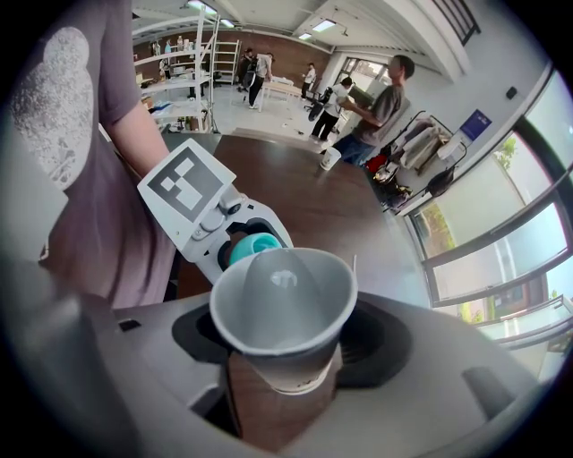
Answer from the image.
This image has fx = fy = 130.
the spot at pixel (232, 114) range from camera - 2.52 metres
the spot at pixel (173, 147) distance from lens - 1.46 metres
the spot at pixel (391, 156) vs the spot at pixel (373, 274) depth delta - 1.29 metres
